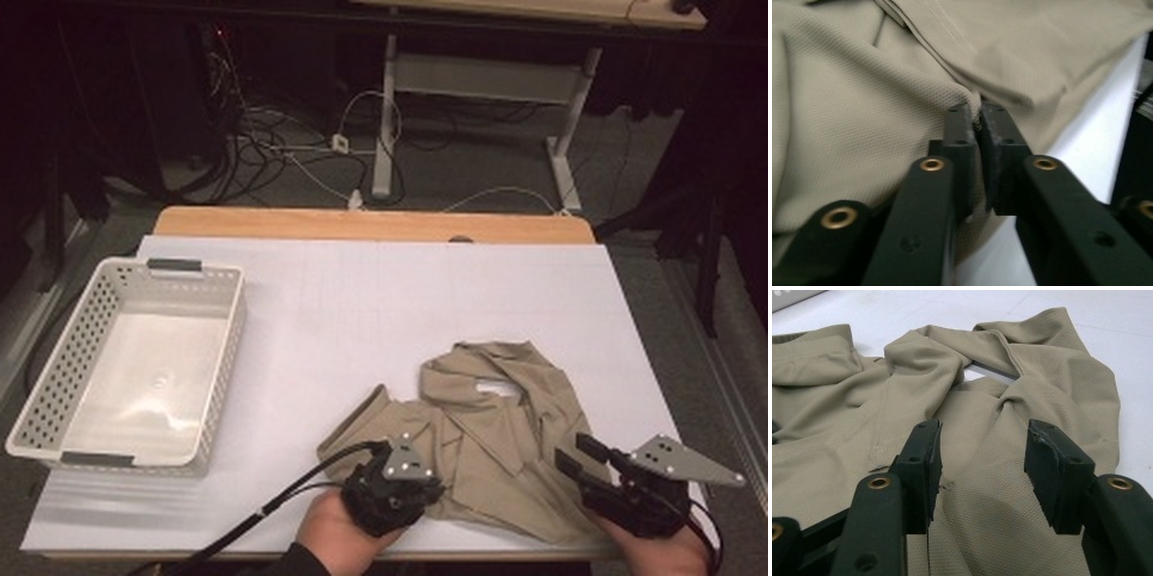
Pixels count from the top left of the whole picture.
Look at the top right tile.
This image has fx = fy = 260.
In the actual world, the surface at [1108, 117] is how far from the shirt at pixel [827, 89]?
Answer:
Approximately 150 millimeters.
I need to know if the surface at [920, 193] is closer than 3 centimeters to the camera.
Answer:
no
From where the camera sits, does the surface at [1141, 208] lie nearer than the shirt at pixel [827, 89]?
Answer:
yes
